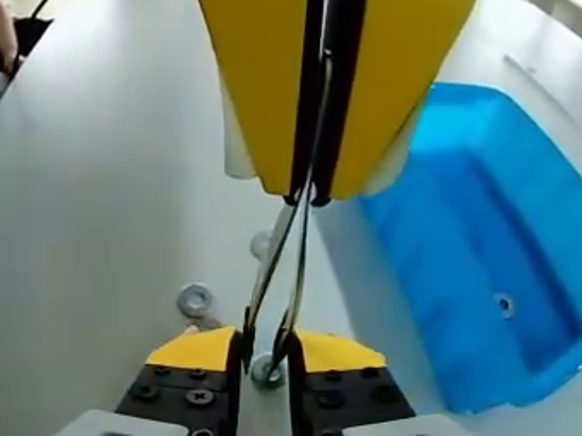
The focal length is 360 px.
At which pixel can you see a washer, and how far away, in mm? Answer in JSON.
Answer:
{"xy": [266, 371], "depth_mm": 130}

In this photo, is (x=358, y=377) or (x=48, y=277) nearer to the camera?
(x=358, y=377)

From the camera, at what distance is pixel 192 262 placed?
0.16 metres

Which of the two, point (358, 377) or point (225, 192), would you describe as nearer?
point (358, 377)

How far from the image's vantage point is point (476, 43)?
0.40m

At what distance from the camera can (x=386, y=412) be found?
69 mm

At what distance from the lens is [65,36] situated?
28.7 cm

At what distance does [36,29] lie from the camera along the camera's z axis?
685 mm

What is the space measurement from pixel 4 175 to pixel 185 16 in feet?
0.86

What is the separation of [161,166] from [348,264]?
114 millimetres

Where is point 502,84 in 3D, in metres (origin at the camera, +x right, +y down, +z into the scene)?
(0.236, -0.137, 0.330)

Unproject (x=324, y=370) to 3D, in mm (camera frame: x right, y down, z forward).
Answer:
(9, 39, 86)

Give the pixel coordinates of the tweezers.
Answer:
[303, 250]

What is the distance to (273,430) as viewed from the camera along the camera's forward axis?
119mm

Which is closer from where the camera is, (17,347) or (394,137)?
(394,137)

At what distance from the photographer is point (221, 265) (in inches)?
6.34

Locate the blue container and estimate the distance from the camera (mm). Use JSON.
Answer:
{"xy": [454, 195], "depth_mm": 206}

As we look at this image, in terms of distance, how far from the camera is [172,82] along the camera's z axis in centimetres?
24.7

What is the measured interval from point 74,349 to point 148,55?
0.25 meters

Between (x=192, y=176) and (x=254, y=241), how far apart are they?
0.05m
